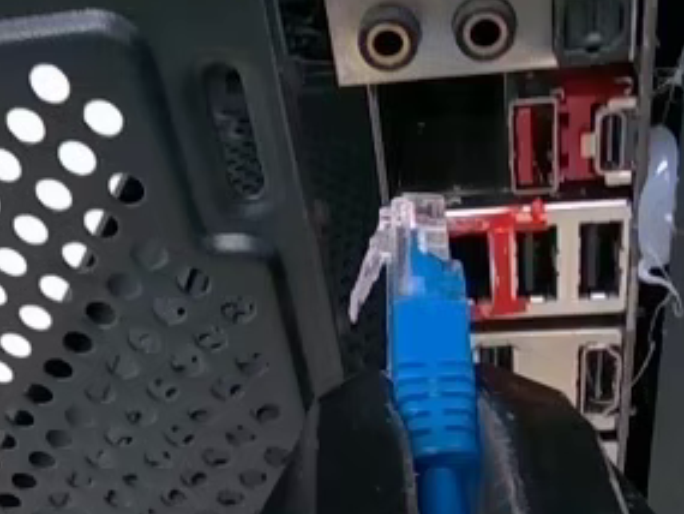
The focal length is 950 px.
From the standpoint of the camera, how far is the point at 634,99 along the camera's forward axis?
0.395 ft

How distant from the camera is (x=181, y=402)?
153mm

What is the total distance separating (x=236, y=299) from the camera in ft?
0.462

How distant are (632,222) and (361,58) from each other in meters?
0.044

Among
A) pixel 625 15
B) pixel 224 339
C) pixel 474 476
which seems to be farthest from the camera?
pixel 224 339

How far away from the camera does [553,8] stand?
0.370ft

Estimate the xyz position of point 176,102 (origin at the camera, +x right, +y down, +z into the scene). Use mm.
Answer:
(-21, -20, 122)

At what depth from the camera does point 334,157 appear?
0.127m

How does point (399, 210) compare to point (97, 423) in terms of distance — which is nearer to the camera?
point (399, 210)

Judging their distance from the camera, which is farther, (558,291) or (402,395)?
(558,291)

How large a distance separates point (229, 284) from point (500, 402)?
67mm

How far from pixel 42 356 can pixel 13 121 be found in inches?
1.68

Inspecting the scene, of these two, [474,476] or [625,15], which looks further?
[625,15]

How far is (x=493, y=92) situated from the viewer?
124 millimetres

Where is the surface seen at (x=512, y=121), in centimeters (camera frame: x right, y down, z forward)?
(2.2, -1.7, 12.4)

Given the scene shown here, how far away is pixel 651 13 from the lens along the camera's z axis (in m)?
0.113

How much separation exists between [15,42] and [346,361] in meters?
0.066

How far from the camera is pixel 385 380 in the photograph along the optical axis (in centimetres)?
8.6

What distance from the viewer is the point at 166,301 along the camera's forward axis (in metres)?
0.141

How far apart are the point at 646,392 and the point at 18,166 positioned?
0.331 feet

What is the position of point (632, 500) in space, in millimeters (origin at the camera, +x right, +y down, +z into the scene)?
(22, 18, 69)

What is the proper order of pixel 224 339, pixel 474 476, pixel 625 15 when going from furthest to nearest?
pixel 224 339 > pixel 625 15 > pixel 474 476
